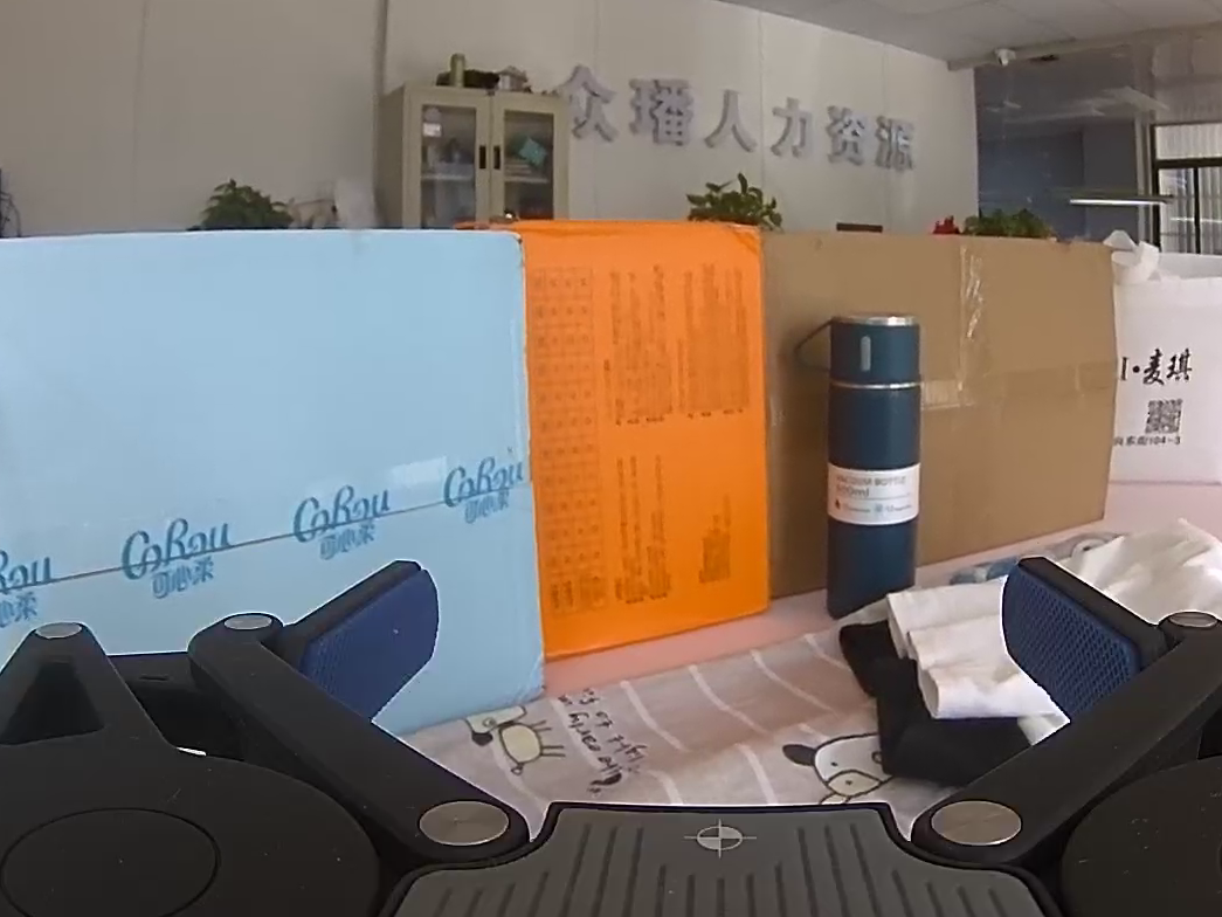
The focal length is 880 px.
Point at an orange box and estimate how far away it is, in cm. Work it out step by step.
Pixel: (650, 441)
Endpoints: (634, 221), (668, 635)
Span in the image = sqrt((668 - 634)**2 + (635 - 221)**2) = 415 px
True span ~ 28.8 cm
Depth = focal length * true span / span in the image = 880 * 28.8 / 415 = 61.1 cm
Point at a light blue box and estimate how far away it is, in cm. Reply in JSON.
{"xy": [136, 476], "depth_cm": 30.8}
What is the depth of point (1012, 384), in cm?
75.6
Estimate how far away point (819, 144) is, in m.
5.50
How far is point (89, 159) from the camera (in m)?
3.02
